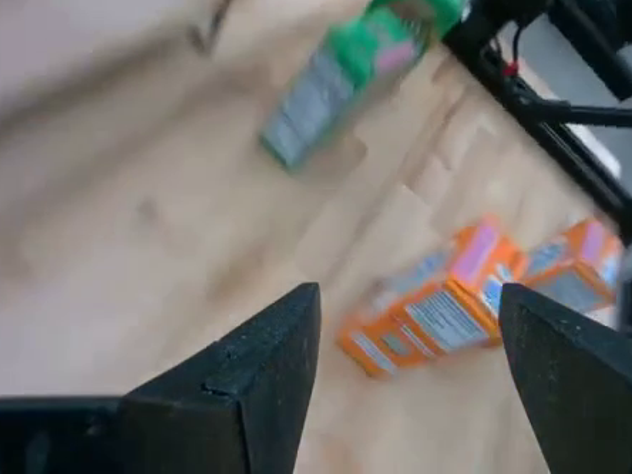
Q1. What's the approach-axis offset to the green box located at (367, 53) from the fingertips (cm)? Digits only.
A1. 21.5

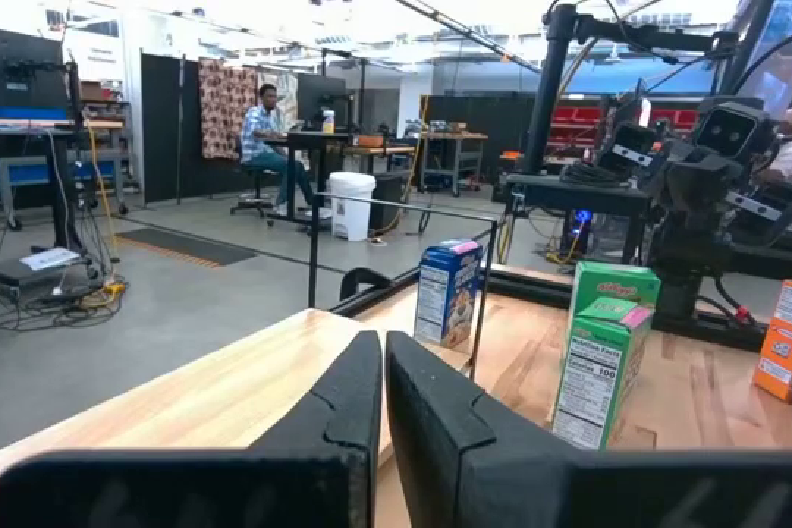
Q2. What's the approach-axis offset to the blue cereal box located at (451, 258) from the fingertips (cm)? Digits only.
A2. 40.6

